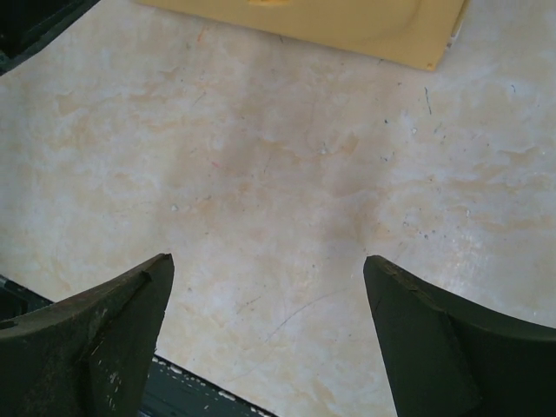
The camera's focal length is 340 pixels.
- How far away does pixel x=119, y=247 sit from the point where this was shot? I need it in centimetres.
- 39.5 centimetres
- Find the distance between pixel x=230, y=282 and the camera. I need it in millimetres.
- 354 millimetres
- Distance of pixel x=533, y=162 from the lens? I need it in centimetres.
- 27.5 centimetres
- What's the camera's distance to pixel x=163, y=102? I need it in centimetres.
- 37.6 centimetres
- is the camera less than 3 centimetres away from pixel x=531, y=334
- no
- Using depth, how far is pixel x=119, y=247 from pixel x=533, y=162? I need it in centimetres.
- 42.0 centimetres
